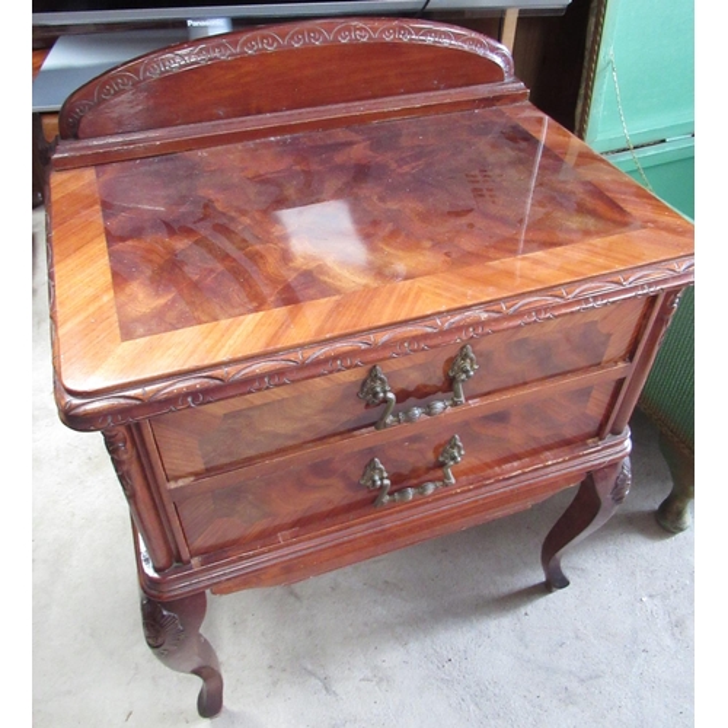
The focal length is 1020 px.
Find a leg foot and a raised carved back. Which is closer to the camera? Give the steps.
Leg foot: pixel (584, 516), depth ≈ 128.1 cm
Raised carved back: pixel (283, 76), depth ≈ 112.4 cm
Compare the depths: 112.4 < 128.1
Closer to the camera: raised carved back
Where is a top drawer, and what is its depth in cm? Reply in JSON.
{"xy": [405, 382], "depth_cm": 97.5}
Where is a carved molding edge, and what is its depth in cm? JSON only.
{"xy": [363, 350], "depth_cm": 89.5}
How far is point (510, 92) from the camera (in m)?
1.204
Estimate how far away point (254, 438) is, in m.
0.953
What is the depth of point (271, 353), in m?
0.877
